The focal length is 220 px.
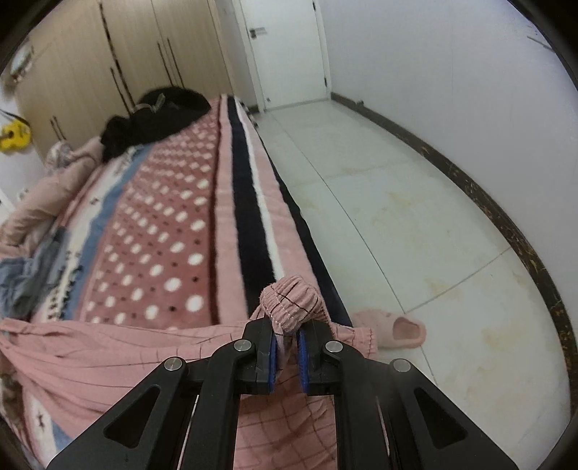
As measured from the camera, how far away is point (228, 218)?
0.284 metres

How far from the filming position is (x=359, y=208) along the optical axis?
0.995m

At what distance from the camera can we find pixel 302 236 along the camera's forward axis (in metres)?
0.264

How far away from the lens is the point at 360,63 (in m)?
1.377

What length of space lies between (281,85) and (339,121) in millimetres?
887

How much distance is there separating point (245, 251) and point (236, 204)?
91mm

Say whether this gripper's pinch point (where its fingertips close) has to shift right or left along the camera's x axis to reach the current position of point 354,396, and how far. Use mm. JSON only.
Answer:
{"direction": "right", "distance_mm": 20}

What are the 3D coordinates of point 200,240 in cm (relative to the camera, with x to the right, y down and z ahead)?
(-10.5, -0.7, 26.8)

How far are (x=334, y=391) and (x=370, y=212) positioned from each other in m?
1.000

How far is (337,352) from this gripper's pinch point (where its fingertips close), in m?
0.058

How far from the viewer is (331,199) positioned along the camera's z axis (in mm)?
1067

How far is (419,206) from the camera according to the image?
93.3 centimetres

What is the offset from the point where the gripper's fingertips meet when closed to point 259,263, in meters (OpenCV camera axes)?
(-0.026, -0.018, 0.104)

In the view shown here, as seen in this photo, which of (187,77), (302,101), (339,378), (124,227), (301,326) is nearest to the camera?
(339,378)

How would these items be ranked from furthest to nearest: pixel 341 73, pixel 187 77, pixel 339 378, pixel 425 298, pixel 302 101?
pixel 302 101 → pixel 341 73 → pixel 187 77 → pixel 425 298 → pixel 339 378

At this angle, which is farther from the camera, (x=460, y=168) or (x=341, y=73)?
(x=341, y=73)

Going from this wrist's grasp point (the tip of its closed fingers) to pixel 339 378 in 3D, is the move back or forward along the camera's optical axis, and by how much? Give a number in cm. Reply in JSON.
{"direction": "back", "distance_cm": 6.5}

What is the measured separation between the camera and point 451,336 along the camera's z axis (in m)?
0.548

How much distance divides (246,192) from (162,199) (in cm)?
17.4

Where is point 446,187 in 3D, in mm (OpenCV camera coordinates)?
(918, -333, 978)

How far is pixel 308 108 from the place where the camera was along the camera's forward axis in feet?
6.786

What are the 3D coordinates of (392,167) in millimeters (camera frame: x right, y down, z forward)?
(649, -466, 1158)

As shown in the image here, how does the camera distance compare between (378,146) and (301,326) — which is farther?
(378,146)

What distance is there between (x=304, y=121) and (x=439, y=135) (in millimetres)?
1207

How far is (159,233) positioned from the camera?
0.296 metres

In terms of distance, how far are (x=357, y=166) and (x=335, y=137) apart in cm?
45.6

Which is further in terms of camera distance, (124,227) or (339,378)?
(124,227)
